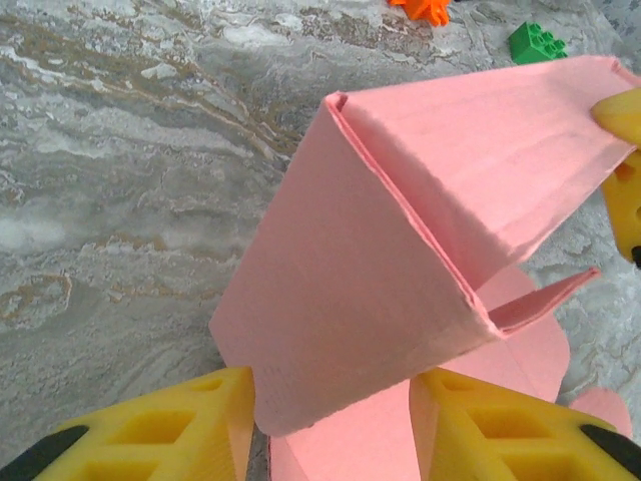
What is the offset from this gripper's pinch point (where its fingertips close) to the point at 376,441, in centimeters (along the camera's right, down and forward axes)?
(2.0, 5.0, 7.3)

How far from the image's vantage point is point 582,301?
0.274m

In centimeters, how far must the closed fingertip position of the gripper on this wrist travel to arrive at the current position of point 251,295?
3.1

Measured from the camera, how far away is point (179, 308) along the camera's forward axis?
154 millimetres

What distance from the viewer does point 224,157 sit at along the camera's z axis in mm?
186

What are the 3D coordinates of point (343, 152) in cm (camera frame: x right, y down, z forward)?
(0.3, -1.4, 6.2)

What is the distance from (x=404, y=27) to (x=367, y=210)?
0.920 feet

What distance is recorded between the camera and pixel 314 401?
9.6cm

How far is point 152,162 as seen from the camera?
0.555 ft

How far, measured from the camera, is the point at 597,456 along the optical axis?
5.5 cm

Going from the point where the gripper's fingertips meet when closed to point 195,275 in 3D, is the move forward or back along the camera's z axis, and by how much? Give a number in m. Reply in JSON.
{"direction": "forward", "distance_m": 0.068}

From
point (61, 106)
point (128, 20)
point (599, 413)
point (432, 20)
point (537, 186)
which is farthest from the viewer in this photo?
point (432, 20)

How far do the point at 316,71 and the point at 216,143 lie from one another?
86 mm

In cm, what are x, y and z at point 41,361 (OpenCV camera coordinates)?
(-9.4, 4.0, 12.9)

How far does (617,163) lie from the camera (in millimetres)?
89

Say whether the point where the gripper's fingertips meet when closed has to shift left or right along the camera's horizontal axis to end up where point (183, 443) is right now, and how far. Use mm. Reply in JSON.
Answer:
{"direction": "left", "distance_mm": 23}

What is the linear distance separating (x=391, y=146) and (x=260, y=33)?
19.9 centimetres

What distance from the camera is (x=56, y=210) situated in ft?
0.479

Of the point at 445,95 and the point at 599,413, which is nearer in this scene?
the point at 445,95

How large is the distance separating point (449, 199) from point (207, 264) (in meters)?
0.128

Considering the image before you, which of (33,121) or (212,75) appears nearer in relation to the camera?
(33,121)

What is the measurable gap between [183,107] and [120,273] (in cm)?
8.4

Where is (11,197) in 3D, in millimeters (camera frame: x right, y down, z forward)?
(-114, -16, 141)

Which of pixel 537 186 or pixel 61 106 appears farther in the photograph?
pixel 61 106

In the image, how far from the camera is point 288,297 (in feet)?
0.289

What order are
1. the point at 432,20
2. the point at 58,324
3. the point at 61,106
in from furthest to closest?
1. the point at 432,20
2. the point at 61,106
3. the point at 58,324

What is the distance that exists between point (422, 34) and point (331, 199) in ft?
0.935
